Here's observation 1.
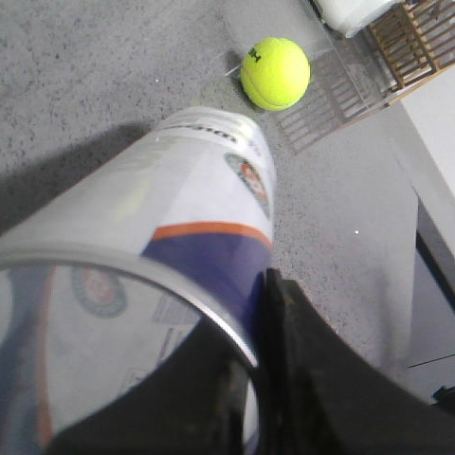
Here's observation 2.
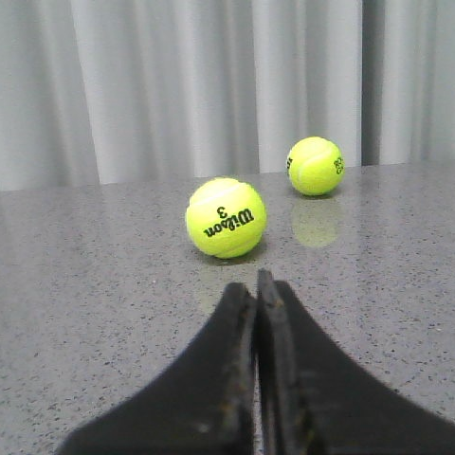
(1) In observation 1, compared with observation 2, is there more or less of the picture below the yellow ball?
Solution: more
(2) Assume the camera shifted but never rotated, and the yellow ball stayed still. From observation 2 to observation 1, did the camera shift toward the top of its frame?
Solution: no
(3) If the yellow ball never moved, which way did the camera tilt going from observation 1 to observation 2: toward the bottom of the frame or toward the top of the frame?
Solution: toward the top of the frame
